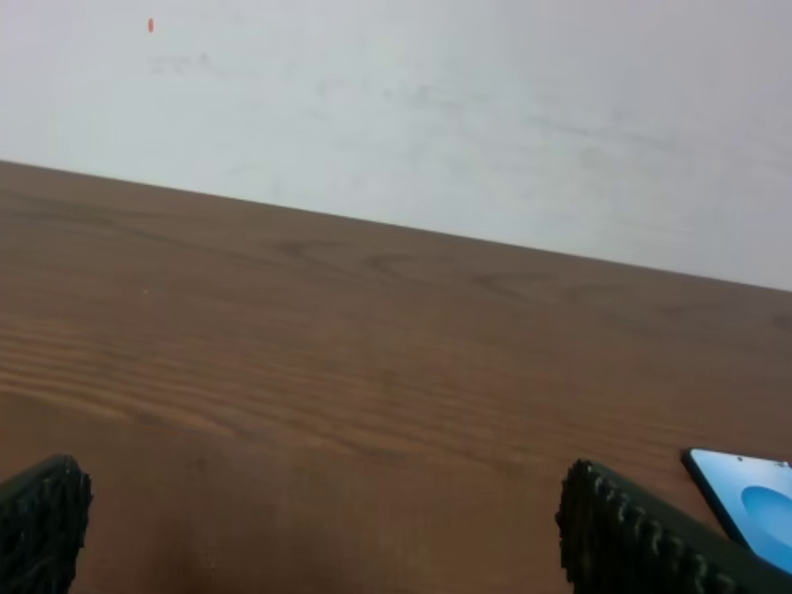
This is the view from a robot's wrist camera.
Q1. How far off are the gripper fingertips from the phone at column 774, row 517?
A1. About 0.361 m from the phone at column 774, row 517.

